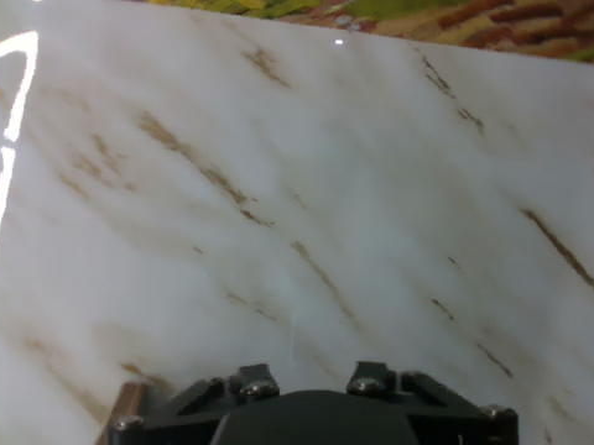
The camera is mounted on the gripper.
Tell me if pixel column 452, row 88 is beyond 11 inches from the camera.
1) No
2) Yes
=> 2)
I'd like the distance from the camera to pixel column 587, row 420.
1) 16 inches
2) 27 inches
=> 1)
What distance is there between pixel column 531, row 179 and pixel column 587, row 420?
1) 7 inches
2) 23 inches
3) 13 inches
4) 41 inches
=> 1)
